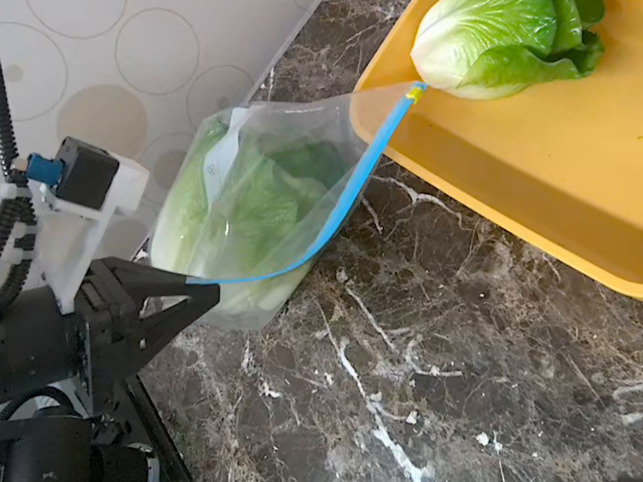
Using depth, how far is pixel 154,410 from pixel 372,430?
Best guess: 277 millimeters.

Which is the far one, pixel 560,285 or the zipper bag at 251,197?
My answer is the zipper bag at 251,197.

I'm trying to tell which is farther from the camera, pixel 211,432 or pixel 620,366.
pixel 211,432

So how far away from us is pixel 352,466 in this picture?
Around 483 millimeters.

